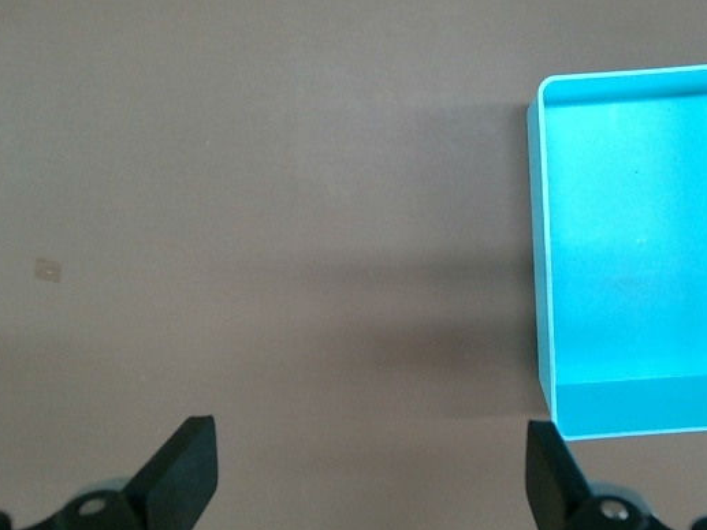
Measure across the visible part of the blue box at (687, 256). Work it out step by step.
Physical size: about 31.8 cm
Endpoints: (679, 67), (696, 429)
Size in the image = sqrt((696 - 679)^2 + (429 - 67)^2) = 362 px
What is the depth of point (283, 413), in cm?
58.4
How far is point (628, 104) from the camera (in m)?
0.531
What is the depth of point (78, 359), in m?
0.584
